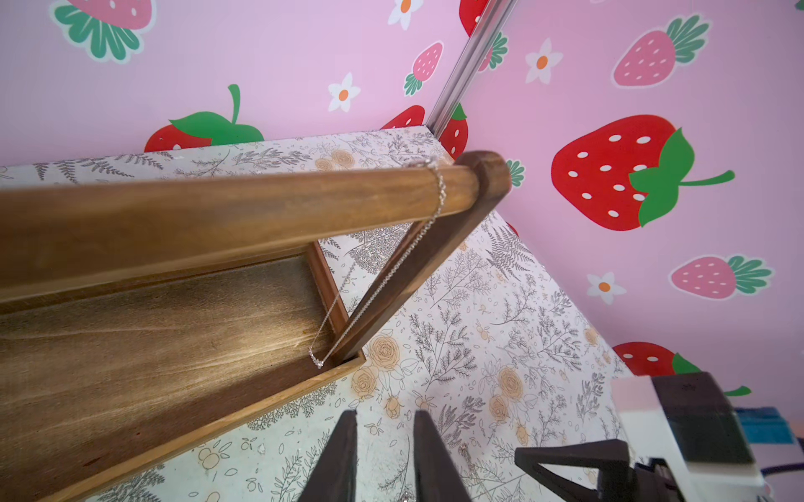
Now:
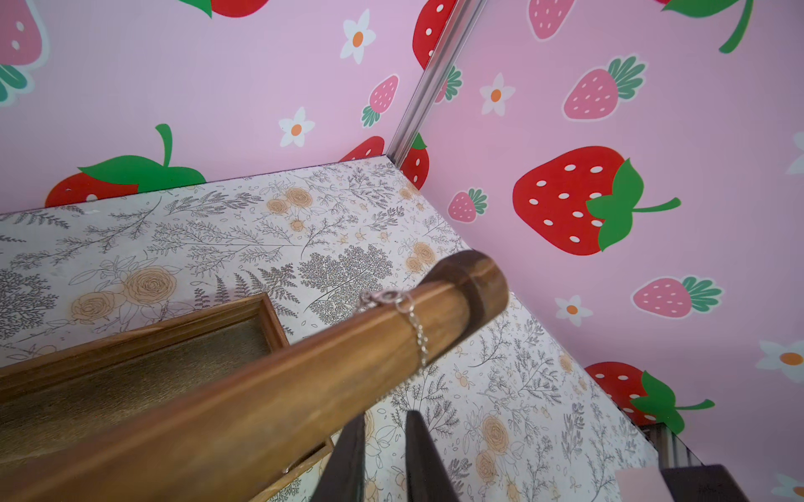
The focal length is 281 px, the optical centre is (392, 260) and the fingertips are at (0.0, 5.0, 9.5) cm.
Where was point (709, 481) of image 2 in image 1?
[692, 381]
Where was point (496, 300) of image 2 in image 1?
[499, 179]
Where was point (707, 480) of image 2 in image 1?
[690, 380]
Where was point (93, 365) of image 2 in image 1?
[184, 273]
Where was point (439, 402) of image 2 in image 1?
[459, 348]
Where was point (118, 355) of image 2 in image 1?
[201, 267]
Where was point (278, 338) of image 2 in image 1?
[324, 272]
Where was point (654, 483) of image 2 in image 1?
[642, 388]
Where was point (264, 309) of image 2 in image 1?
[313, 248]
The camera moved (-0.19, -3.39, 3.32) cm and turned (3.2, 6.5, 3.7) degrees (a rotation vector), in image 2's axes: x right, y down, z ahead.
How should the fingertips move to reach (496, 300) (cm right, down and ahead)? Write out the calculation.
Match in image 1: (499, 179)
Lens distortion: small, but non-square pixels can throw off triangulation
Depth ≈ 7.5 cm
Right of the camera = (x - centre x) * depth / focal length = (496 - 392) * 7.5 / 281 = 2.8 cm
Down from the camera = (y - centre y) * depth / focal length = (300 - 260) * 7.5 / 281 = 1.1 cm
From the fingertips = (right, down, depth) - fingertips = (2.8, 1.1, 7.5) - (0.0, 5.0, 9.5) = (2.8, -3.9, -2.0) cm
Between the fingers? no
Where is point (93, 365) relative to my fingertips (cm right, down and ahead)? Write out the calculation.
Match in image 1: (184, 273)
Lens distortion: small, but non-square pixels can throw off triangulation
Depth ≈ 20.7 cm
Right of the camera ≈ -22.1 cm
Down from the camera ≈ 7.2 cm
From the fingertips = (right, down, depth) - fingertips = (-22.1, 7.2, 20.7) - (0.0, 5.0, 9.5) = (-22.1, 2.2, 11.2) cm
Between the fingers? no
